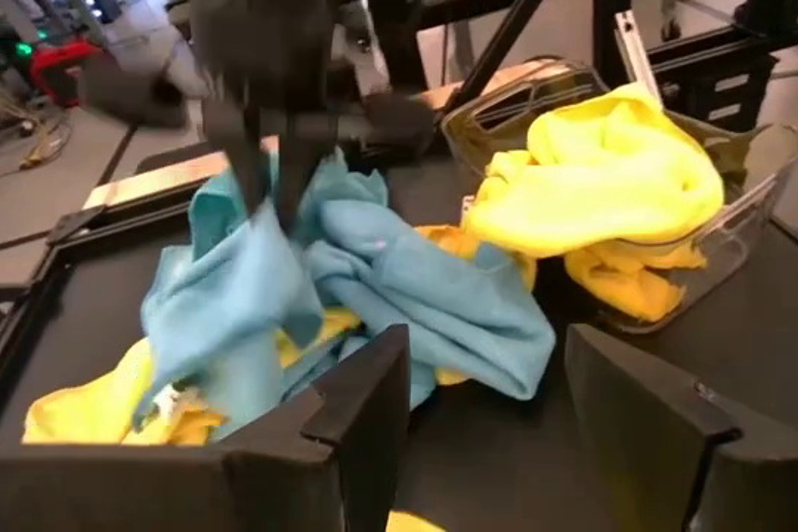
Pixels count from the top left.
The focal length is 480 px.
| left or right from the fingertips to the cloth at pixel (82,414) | Left |
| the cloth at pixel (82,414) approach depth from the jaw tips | 6 inches |
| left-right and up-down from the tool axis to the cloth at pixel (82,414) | 10 inches left, 5 inches down |
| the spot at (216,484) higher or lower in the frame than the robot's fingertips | Lower |
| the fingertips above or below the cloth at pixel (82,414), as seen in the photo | Above |
